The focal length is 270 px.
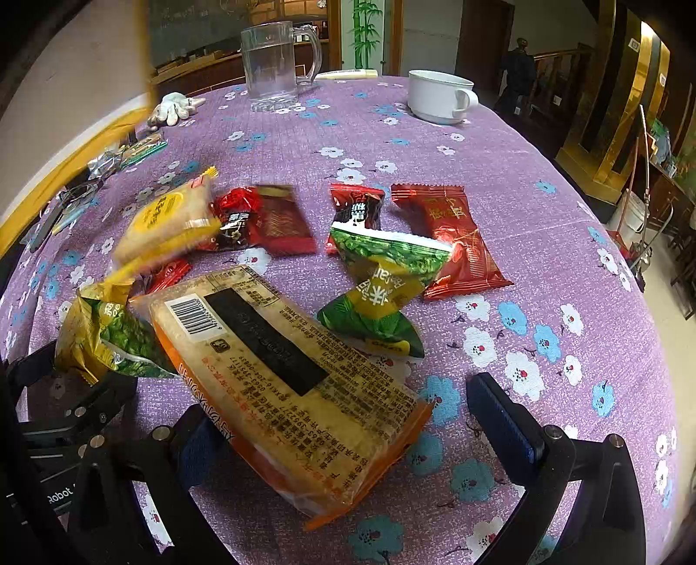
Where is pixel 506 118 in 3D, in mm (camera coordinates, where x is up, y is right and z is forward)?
(1917, 1620, 2019)

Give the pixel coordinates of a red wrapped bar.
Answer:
(452,239)

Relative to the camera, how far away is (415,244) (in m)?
0.109

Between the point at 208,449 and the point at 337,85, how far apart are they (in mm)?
521

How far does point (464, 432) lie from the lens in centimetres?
9.8

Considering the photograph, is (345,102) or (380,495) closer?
(380,495)

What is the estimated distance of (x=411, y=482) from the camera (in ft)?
0.288

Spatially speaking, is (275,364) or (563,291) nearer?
(275,364)

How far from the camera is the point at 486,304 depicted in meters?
0.131

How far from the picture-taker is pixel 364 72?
396 millimetres

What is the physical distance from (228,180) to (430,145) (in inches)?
7.89

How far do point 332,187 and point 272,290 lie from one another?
89 millimetres

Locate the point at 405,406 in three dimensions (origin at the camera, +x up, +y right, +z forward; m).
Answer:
(-0.038, 0.018, 0.089)

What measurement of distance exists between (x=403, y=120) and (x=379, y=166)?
129 millimetres

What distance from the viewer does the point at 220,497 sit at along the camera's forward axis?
80 millimetres

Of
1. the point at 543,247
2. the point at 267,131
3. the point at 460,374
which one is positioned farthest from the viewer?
the point at 267,131

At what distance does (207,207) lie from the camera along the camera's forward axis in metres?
0.135

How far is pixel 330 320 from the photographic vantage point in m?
0.112
